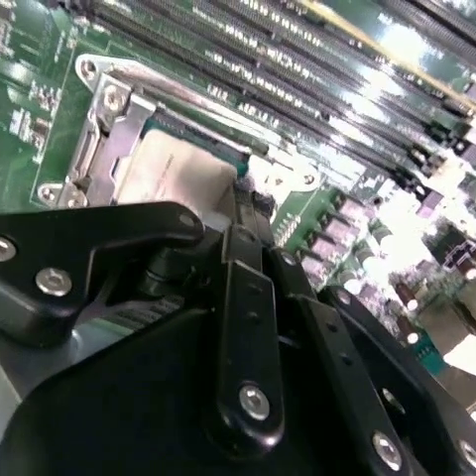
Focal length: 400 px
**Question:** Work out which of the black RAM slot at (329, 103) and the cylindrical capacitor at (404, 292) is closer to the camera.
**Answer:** The black RAM slot

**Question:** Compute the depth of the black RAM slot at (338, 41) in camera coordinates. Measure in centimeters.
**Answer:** 13.4 centimeters

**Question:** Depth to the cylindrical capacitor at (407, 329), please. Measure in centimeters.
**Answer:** 19.3 centimeters

